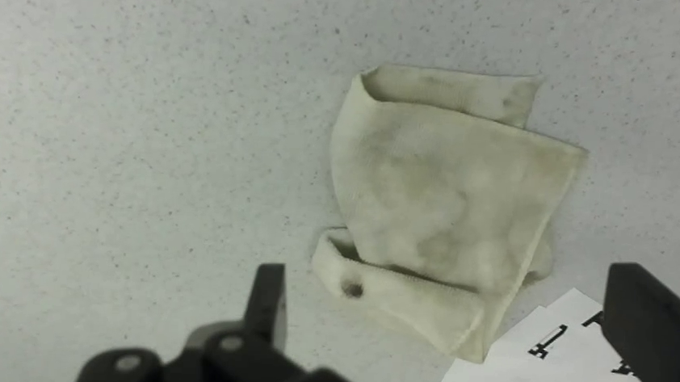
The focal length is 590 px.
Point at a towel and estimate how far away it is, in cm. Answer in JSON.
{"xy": [452, 180], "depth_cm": 36.9}
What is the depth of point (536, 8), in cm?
31.9
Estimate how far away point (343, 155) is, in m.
0.36
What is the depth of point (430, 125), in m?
0.34
